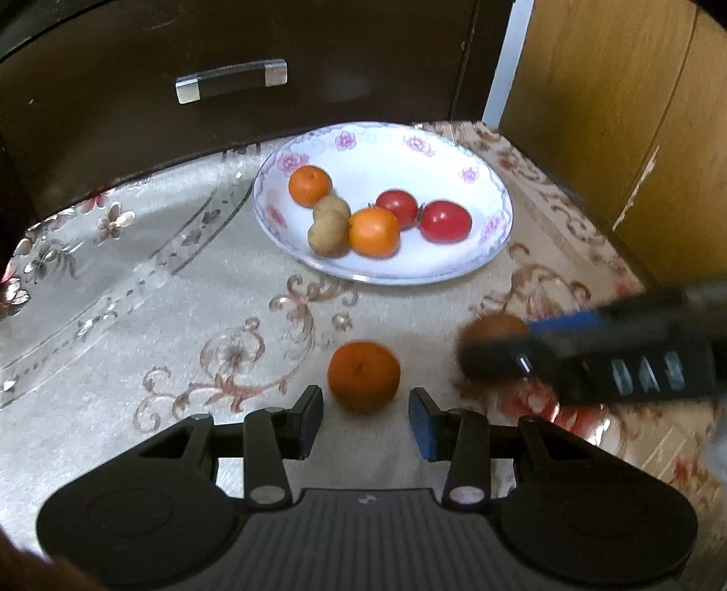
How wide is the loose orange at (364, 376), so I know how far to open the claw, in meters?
Best guess: 0.03 meters.
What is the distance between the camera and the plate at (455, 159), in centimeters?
The depth is 26 centimeters.
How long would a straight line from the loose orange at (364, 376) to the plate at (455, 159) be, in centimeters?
Approximately 21 centimeters.
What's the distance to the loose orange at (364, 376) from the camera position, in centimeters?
15 centimeters, roughly.
